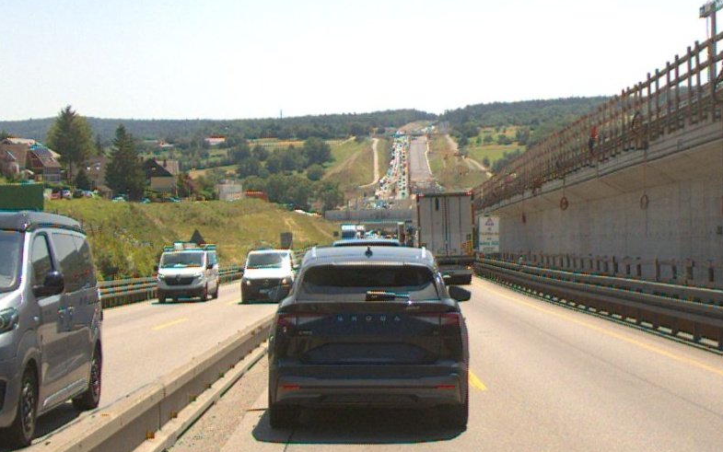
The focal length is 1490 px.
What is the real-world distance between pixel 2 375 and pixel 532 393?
629 cm

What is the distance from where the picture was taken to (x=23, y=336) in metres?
13.0

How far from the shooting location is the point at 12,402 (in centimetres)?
1283

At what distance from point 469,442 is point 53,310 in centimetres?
410

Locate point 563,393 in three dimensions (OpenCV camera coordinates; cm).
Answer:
(226, 180, 1658)

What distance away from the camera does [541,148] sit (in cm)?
7211

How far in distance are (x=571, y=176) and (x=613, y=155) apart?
11.6m

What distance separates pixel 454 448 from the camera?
39.1 ft

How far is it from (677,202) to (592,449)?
3346 centimetres

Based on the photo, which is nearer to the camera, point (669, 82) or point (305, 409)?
point (305, 409)

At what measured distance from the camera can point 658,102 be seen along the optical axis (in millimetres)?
41256

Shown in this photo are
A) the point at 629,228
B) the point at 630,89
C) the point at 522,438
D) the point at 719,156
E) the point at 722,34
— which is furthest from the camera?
the point at 629,228

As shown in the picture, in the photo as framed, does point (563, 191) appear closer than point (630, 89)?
No

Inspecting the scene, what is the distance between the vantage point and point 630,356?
22445mm

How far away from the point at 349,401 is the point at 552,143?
2178 inches

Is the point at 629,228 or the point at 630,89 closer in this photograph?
the point at 630,89

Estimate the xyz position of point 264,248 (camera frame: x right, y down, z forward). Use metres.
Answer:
(-3.66, 0.81, 56.39)

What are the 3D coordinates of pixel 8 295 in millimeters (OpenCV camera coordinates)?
(-3084, 587, 13102)

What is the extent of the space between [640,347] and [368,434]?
12309mm

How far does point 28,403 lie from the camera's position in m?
13.0

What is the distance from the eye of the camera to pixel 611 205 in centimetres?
5760

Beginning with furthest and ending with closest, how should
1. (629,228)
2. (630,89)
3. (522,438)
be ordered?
1. (629,228)
2. (630,89)
3. (522,438)

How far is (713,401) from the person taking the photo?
15.7 m
